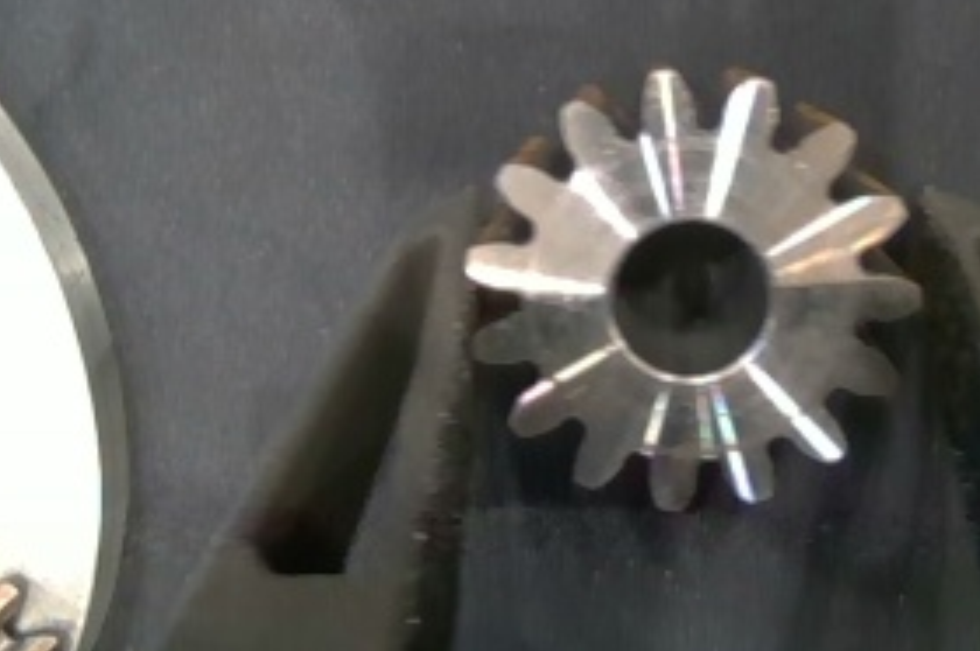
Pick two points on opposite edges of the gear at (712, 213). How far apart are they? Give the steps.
Actual size ≈ 3.8 cm
Edges: (640, 453), (754, 78)
Size in the image = sqrt((754 - 640)^2 + (453 - 78)^2) = 392 px
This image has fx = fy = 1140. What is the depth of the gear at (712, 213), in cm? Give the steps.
Distance = focal length * actual size / size in the image = 1140 * 3.8 / 392 = 11.1 cm
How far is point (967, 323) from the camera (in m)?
0.102
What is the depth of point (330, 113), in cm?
12.8
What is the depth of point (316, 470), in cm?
8.6
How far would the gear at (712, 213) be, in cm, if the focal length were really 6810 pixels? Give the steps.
Distance = focal length * actual size / size in the image = 6810 * 3.8 / 392 = 66.0 cm
